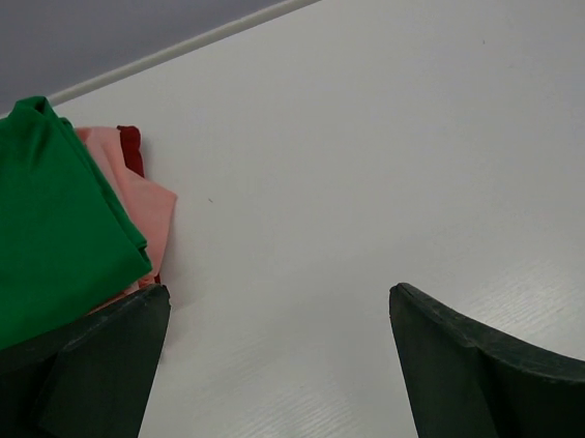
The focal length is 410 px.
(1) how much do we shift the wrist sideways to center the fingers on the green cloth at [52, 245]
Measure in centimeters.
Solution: 17.4 left
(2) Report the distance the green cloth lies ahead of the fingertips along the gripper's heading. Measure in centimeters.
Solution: 10.8
